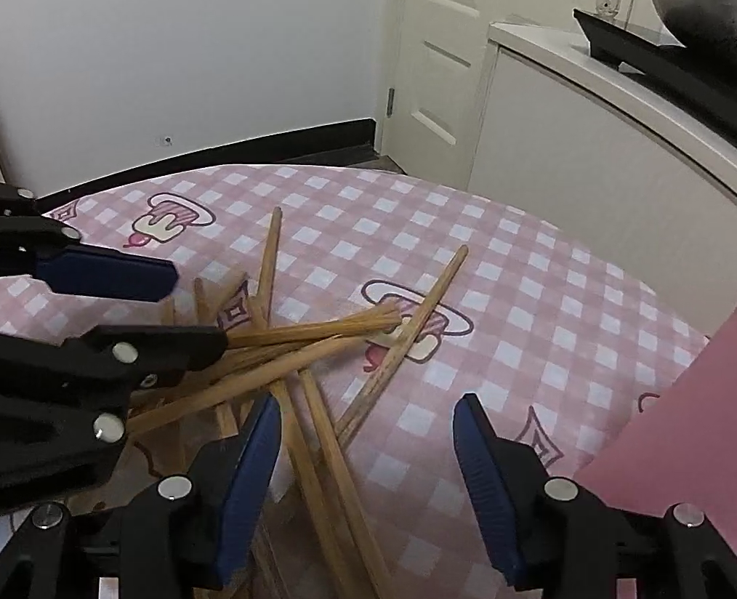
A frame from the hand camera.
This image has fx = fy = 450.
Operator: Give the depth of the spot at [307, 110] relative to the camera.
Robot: 151cm
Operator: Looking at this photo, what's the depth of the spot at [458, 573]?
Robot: 13cm
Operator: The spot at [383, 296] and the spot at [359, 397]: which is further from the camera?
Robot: the spot at [383, 296]
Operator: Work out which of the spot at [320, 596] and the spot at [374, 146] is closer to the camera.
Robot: the spot at [320, 596]
